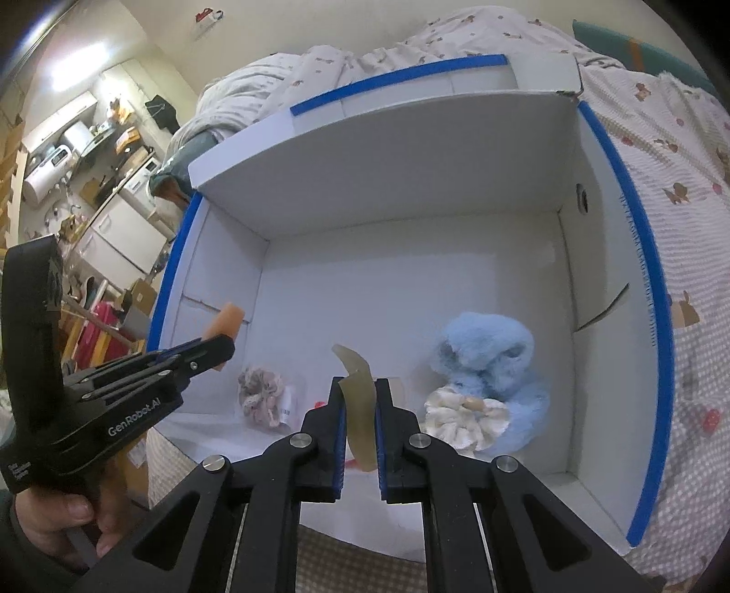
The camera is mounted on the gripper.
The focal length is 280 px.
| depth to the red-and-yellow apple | not in view |
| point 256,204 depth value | 253 millimetres |
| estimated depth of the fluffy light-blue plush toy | 151 millimetres |
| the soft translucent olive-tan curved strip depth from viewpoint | 115 millimetres |
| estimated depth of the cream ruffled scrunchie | 135 millimetres |
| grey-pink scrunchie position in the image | 262,395 |
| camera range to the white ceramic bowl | no white ceramic bowl in this image |
